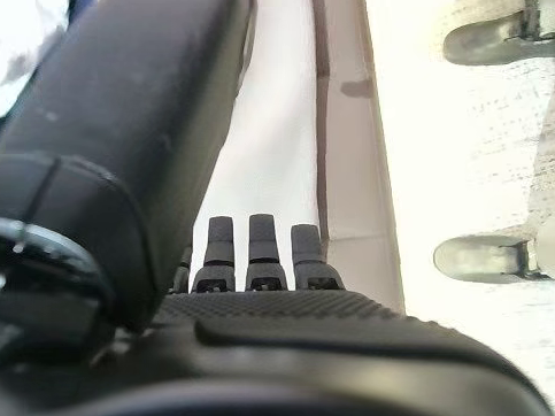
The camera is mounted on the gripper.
The point at (365, 280) appears at a camera distance of forty-four centimetres.
A string stretched from the point at (217, 201) to the point at (509, 286) would measure fifty-five centimetres.
In terms of distance to the camera, between the point at (75, 5) and the point at (509, 286) the larger belongs to the point at (509, 286).
